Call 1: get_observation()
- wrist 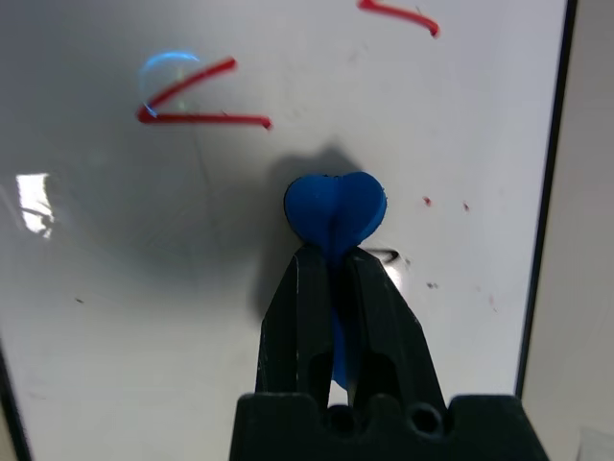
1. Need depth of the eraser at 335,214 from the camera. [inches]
4.6 inches
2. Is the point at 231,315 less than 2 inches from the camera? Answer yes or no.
no
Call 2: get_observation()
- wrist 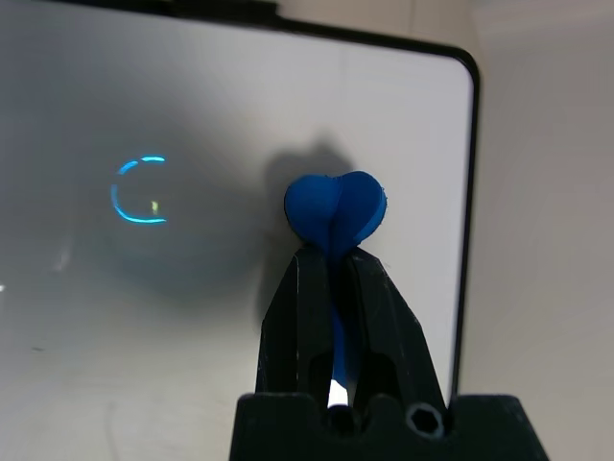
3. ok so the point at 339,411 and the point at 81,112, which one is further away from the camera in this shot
the point at 81,112
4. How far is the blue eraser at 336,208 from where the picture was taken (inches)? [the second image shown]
4.8 inches
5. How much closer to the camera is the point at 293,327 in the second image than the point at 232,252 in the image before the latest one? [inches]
1.7 inches
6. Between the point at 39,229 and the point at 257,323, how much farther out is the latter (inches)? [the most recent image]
1.4 inches
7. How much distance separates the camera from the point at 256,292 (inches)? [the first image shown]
5.4 inches
